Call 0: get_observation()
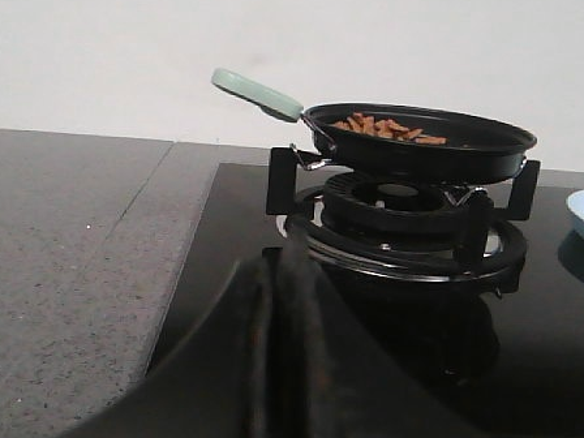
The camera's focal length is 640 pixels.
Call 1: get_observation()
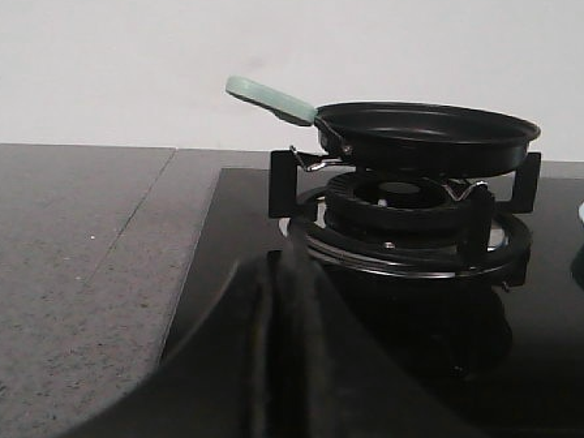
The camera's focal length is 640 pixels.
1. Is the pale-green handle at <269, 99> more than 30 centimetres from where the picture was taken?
Yes.
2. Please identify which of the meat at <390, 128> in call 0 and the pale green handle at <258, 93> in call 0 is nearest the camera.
The pale green handle.
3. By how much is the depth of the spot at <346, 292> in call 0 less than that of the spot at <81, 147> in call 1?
33.8 centimetres.
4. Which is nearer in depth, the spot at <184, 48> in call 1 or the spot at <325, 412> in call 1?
The spot at <325, 412> in call 1.
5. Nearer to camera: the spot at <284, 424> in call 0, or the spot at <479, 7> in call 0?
The spot at <284, 424> in call 0.
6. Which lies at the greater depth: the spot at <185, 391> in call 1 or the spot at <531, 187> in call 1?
The spot at <531, 187> in call 1.
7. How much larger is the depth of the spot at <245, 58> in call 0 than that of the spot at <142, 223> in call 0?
21.9 centimetres.
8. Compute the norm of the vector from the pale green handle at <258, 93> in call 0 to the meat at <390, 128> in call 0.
14.2 centimetres.
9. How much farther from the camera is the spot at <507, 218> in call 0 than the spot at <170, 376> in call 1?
43.6 centimetres.
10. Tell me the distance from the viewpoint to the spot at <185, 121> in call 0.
73.0 centimetres.
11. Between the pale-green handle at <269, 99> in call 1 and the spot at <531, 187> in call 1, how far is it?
23.6 centimetres.
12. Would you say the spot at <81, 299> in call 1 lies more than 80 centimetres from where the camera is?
No.
